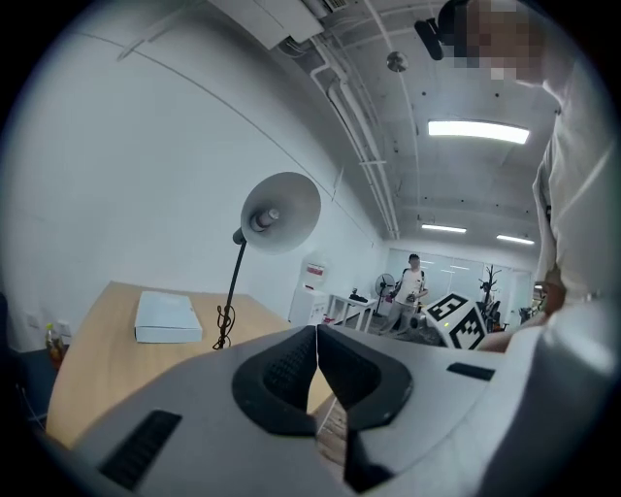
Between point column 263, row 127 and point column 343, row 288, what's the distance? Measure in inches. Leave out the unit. 109.2
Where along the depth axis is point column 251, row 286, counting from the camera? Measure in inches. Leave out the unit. 48.9
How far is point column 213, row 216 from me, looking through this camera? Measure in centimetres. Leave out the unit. 91.6
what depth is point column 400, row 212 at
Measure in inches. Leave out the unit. 170.9
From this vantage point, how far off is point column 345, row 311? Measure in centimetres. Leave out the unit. 297.7
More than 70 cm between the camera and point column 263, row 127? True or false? True
